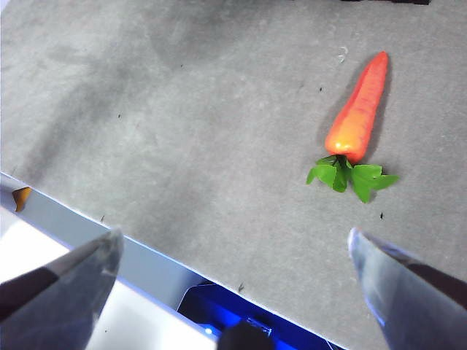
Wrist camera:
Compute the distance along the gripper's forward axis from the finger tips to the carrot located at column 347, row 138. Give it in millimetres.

It's 204mm.

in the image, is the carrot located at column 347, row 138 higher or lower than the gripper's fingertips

The carrot located at column 347, row 138 is higher in the image.

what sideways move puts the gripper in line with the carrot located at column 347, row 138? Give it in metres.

About 0.109m right.

